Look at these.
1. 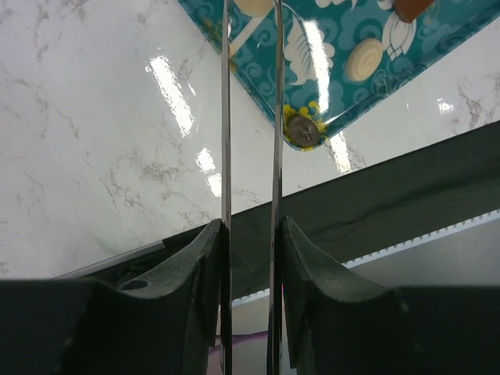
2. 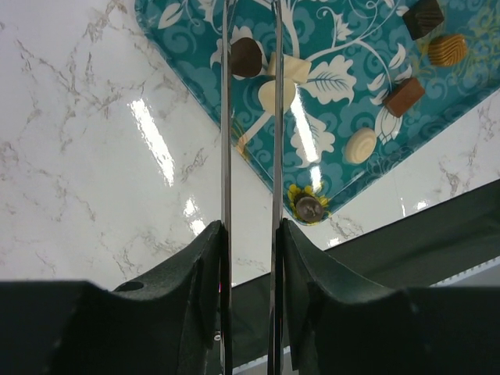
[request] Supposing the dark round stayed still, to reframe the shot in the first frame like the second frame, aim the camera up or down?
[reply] Down
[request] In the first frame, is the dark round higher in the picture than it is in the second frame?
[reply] No
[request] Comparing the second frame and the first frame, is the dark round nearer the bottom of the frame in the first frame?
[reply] Yes
